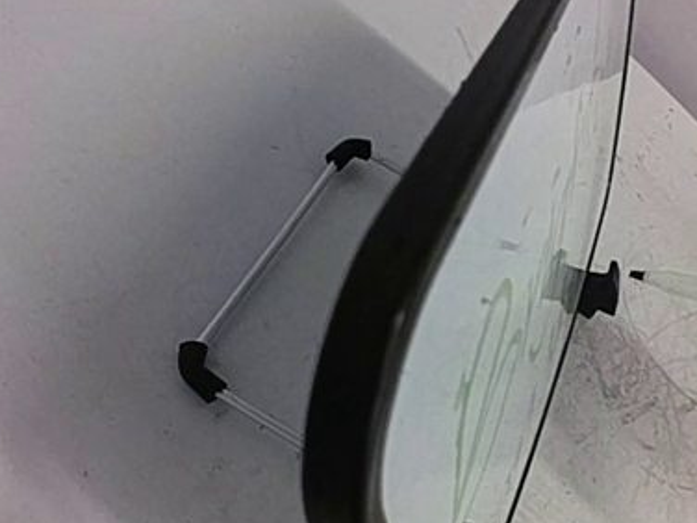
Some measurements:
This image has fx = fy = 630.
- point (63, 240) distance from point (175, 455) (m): 0.105
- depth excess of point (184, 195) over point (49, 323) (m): 0.053
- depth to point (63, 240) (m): 0.258
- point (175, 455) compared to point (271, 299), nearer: point (175, 455)
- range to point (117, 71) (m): 0.316
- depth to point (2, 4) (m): 0.314
